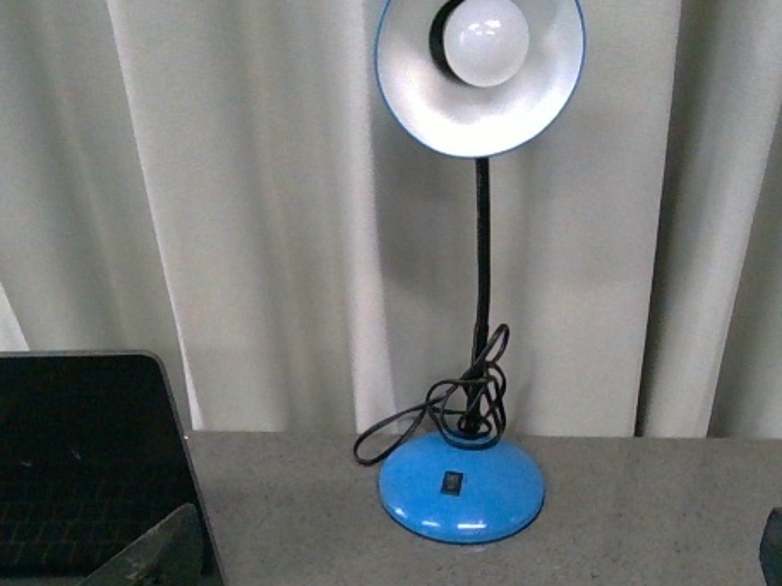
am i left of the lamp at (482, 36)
Yes.
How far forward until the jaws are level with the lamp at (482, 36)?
0.335 m.
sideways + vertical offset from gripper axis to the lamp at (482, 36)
0.029 m to the right, then 0.042 m up.
